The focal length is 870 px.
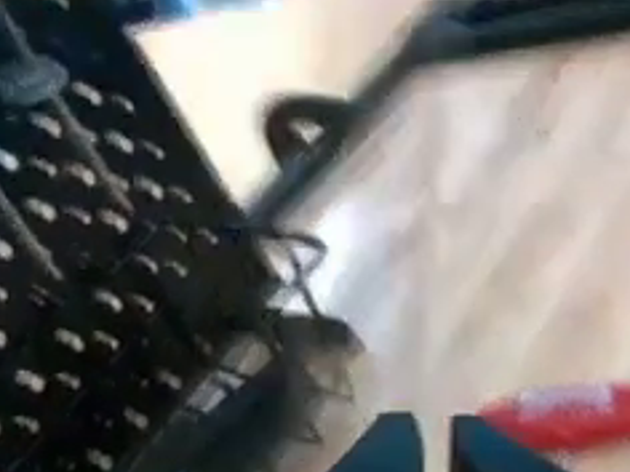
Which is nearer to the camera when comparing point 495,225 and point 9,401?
point 9,401

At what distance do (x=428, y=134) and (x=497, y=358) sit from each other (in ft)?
0.83

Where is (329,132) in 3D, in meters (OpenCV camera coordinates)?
(0.011, -0.074, 0.632)

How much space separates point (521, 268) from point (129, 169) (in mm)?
194

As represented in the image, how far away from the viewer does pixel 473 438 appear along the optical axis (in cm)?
9.3

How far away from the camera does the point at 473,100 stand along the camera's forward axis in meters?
0.61

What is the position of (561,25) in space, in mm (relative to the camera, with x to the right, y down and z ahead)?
(175, -149, 618)

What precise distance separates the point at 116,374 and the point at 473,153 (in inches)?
10.68

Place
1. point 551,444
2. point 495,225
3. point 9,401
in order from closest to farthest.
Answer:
point 551,444
point 9,401
point 495,225

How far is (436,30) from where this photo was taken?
70.2 cm

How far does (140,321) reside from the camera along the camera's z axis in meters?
0.40

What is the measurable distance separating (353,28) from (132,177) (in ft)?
1.80

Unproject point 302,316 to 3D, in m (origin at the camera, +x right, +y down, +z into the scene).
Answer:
(-0.006, 0.041, 0.440)

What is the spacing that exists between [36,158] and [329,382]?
0.16m

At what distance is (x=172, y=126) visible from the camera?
0.42 meters

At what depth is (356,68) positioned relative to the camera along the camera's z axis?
794 millimetres

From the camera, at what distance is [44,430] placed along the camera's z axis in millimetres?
367

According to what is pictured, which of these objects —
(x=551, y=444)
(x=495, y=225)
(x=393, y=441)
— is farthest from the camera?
(x=495, y=225)

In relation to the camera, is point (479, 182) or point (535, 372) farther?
point (479, 182)

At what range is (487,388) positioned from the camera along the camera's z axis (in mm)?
366

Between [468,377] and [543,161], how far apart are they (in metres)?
0.17

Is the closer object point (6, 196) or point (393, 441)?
point (393, 441)

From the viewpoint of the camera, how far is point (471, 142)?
561 mm
